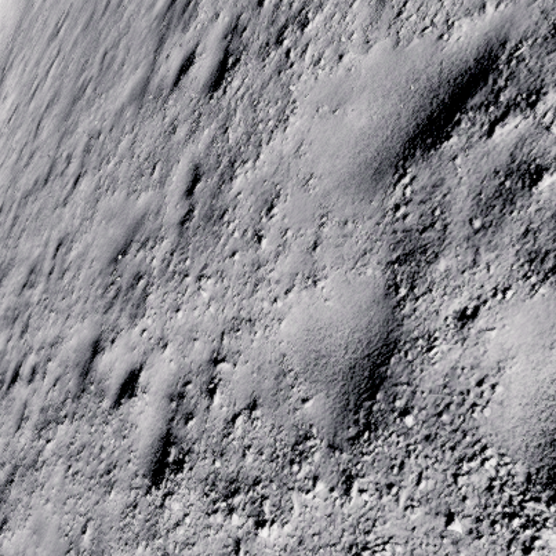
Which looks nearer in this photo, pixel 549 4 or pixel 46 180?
pixel 549 4

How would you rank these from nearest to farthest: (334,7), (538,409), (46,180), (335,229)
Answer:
(538,409) → (335,229) → (334,7) → (46,180)

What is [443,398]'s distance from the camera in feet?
7.75

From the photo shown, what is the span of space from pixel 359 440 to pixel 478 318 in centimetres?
98

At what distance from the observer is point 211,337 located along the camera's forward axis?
3.88 metres

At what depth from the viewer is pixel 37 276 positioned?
8.02m

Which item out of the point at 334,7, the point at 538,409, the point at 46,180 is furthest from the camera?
the point at 46,180

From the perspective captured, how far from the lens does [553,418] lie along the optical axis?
2014 millimetres

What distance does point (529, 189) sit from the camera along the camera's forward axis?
7.63ft

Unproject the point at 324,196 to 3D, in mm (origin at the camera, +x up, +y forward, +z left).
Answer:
(617, 3339, -344)

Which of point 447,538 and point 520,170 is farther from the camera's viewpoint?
point 520,170

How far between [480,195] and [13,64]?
22.3 meters

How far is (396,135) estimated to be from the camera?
3.01m

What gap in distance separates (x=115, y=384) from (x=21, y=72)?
54.5 feet

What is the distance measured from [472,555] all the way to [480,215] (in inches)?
65.5

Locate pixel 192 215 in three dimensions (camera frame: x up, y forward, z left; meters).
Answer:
(0.66, 4.65, 0.92)

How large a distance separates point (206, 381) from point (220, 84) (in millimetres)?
3325

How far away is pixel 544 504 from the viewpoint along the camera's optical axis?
6.44ft

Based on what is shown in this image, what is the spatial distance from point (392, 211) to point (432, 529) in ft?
5.83

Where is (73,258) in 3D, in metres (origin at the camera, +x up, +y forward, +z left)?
(0.31, 6.91, 3.29)

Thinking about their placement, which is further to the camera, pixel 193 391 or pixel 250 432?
pixel 193 391

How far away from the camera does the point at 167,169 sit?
537cm

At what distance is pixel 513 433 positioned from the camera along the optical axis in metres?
2.10
